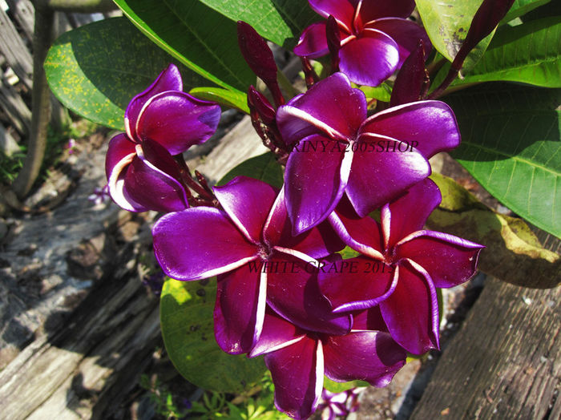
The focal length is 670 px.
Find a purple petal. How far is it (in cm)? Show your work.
Location: (199, 244)
Opposite edges: (154, 240), (256, 249)
Span in pixels = sqrt((256 - 154)^2 + (249 - 240)^2) = 102 px
Physical span: about 3.6 cm
Depth = focal length * physical span / span in pixels = 670 * 3.6 / 102 = 23.6 cm
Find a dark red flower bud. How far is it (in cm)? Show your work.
Location: (260, 58)
Opposite edges: (240, 21), (282, 103)
Span in pixels = sqrt((282 - 240)^2 + (103 - 21)^2) = 92 px
Physical span: about 3.5 cm
Depth = focal length * physical span / span in pixels = 670 * 3.5 / 92 = 25.5 cm
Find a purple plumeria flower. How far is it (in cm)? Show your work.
Location: (245, 260)
Opposite edges: (170, 213), (348, 330)
Span in pixels = sqrt((348 - 170)^2 + (330 - 213)^2) = 213 px
Physical span: about 7.5 cm
Depth = focal length * physical span / span in pixels = 670 * 7.5 / 213 = 23.6 cm
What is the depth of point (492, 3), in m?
0.229
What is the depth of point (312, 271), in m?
0.233
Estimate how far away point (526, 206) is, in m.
0.301
